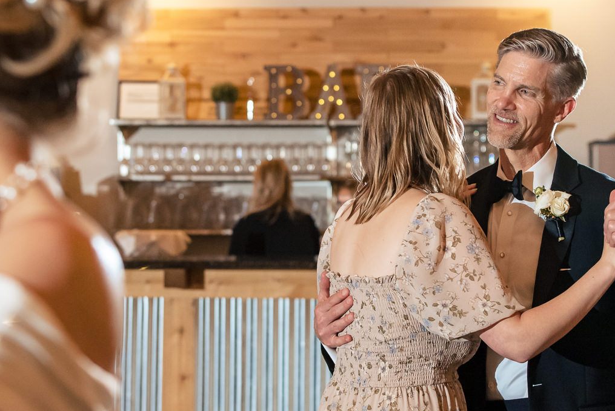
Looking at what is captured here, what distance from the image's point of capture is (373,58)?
735 cm

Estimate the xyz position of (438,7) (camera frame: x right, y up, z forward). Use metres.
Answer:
(1.01, 1.52, 7.37)

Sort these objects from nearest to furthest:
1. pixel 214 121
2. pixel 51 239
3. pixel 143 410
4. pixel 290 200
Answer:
pixel 51 239
pixel 143 410
pixel 290 200
pixel 214 121

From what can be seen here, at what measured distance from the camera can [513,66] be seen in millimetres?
2414

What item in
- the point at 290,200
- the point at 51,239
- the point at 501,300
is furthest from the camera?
the point at 290,200

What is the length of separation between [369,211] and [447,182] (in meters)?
0.18

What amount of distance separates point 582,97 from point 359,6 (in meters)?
1.84

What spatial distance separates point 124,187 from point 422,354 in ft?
18.3

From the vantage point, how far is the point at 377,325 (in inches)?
82.5

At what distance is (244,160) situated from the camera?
6.89m

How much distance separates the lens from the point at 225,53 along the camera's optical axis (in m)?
7.40

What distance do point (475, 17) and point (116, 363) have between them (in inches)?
266

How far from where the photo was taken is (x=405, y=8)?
291 inches

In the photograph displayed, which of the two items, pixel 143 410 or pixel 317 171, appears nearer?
pixel 143 410

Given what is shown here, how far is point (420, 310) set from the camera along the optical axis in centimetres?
202

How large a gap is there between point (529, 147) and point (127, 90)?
532cm

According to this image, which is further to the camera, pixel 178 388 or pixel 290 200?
pixel 290 200

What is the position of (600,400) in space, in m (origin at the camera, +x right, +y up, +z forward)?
(0.67, -0.45, 2.20)

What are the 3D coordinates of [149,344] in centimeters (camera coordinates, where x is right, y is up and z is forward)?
(-74, -65, 441)

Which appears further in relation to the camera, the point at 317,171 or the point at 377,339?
the point at 317,171

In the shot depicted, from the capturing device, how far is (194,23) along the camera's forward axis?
7410 millimetres

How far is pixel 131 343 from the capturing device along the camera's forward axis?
14.5 ft

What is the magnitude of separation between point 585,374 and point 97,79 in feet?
5.23
